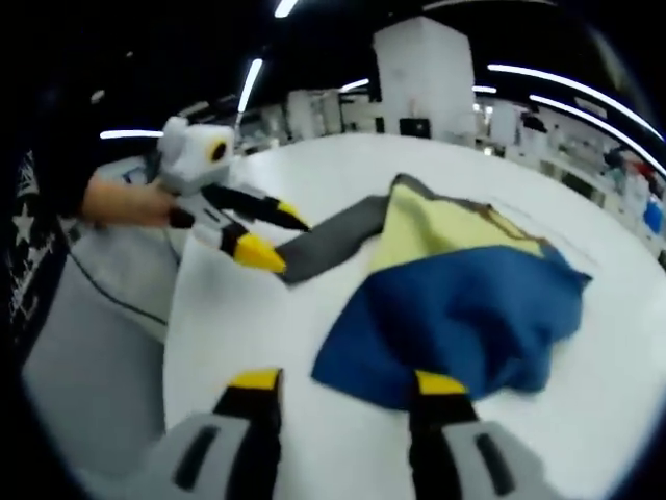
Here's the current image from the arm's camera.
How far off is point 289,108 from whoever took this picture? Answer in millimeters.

4262

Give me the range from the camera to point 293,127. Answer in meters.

4.596

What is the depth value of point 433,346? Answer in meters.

0.120

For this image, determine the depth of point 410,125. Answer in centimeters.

212.9

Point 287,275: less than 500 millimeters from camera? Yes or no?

yes

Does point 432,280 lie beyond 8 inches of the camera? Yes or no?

no

